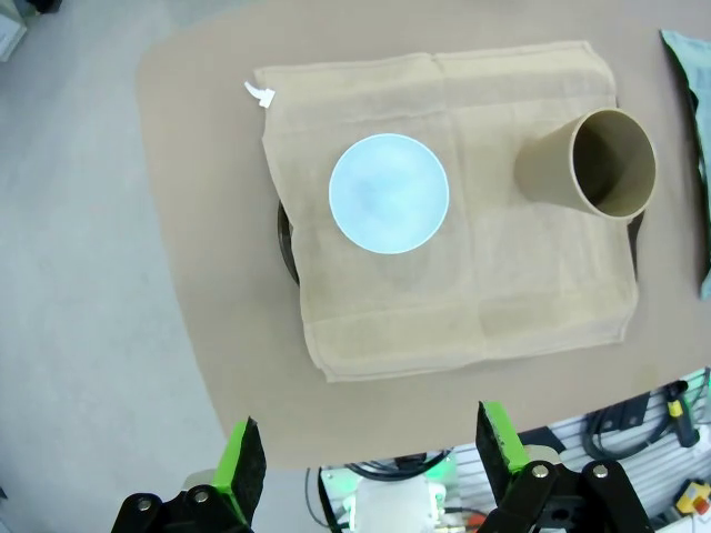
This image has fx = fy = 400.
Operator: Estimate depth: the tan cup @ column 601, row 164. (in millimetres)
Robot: 323 millimetres.
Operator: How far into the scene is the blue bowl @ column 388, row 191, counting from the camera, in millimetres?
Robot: 389 millimetres.
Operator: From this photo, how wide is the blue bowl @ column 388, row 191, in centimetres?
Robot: 11.5 centimetres.
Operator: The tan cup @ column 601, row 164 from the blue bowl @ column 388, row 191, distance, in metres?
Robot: 0.213 metres.
